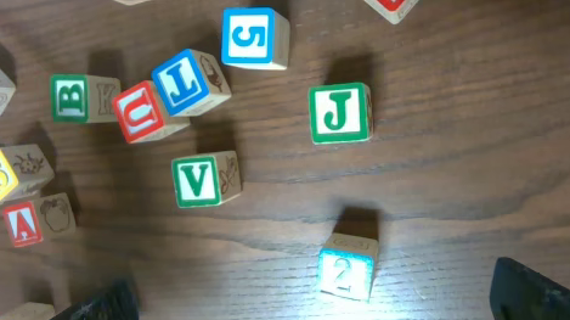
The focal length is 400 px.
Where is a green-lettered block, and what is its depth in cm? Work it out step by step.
Position in the image: (339, 101)
Edges: (310, 116), (370, 111)
Size in the image = sqrt((370 - 310)^2 + (116 - 111)^2) = 60 px
Real size ≈ 3.2 cm
Depth = focal length * real size / size in the image = 400 * 3.2 / 60 = 21.3 cm
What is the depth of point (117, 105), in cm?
24.2
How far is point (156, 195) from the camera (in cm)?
27.7
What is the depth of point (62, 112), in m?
0.25
